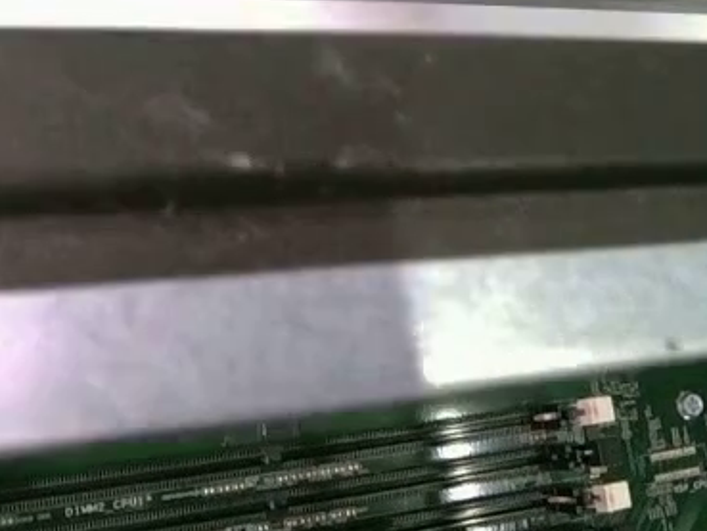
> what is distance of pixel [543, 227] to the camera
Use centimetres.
The scene depth at pixel [543, 227] is 3.9 centimeters.
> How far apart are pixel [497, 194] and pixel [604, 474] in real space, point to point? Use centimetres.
Straight-line distance, pixel [497, 194] to pixel [604, 474]: 16.0 centimeters.
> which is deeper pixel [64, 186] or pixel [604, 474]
Of pixel [64, 186] and pixel [604, 474], the one sitting further away is pixel [604, 474].
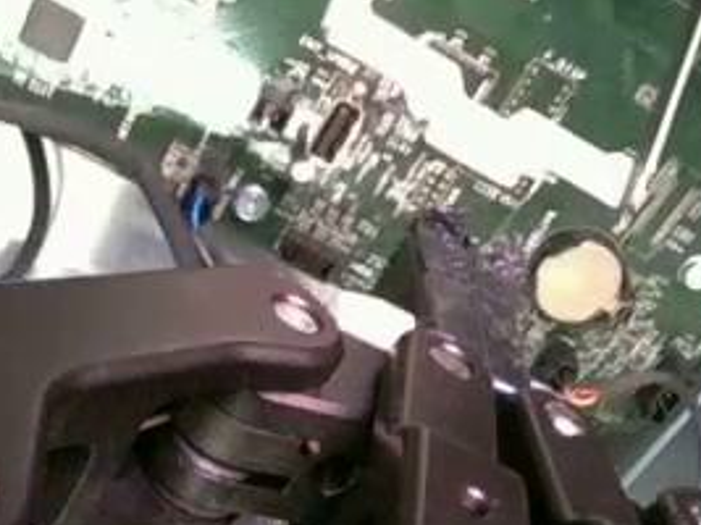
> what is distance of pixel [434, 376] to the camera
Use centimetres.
The scene depth at pixel [434, 376] is 11.6 centimeters.
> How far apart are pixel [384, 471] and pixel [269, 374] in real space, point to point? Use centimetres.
Straight-line distance, pixel [384, 471] to pixel [269, 374]: 1.8 centimeters.
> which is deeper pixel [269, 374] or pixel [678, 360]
Of pixel [269, 374] and pixel [678, 360], the one sitting further away is pixel [678, 360].
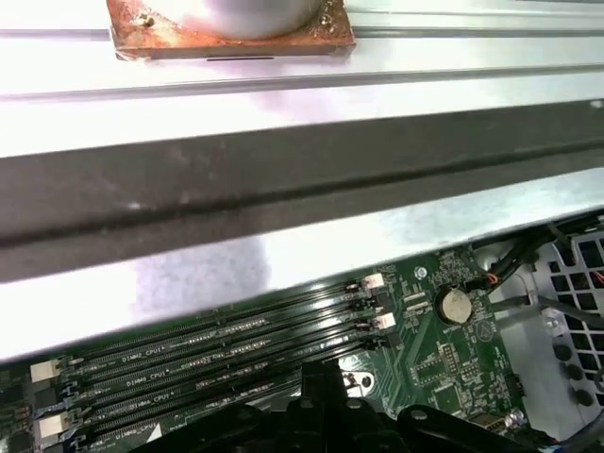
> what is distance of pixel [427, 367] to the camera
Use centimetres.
The scene depth at pixel [427, 367] is 20.7 centimeters.
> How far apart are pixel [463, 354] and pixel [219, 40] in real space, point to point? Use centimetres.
Straight-line distance, pixel [463, 354] to pixel [219, 40]: 24.0 centimeters.
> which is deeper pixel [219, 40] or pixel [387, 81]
Of pixel [219, 40] and pixel [387, 81], the one sitting further away is pixel [387, 81].
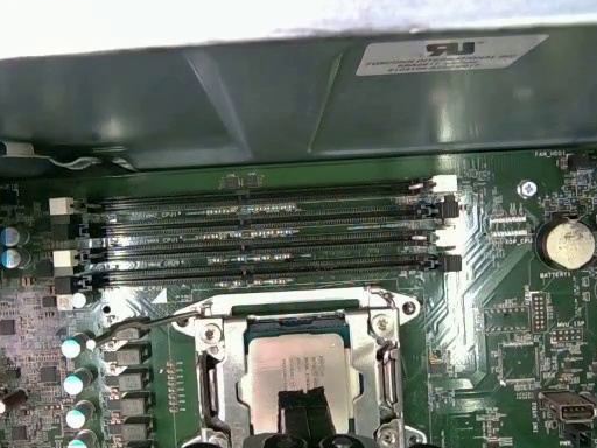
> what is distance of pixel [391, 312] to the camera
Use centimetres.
The scene depth at pixel [391, 312] is 18.9 centimeters.
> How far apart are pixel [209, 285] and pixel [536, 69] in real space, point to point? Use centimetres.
Straight-line distance, pixel [209, 285] to pixel [536, 69]: 14.0 centimeters.
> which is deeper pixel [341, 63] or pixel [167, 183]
Of pixel [341, 63] and pixel [167, 183], the one sitting further away is pixel [167, 183].
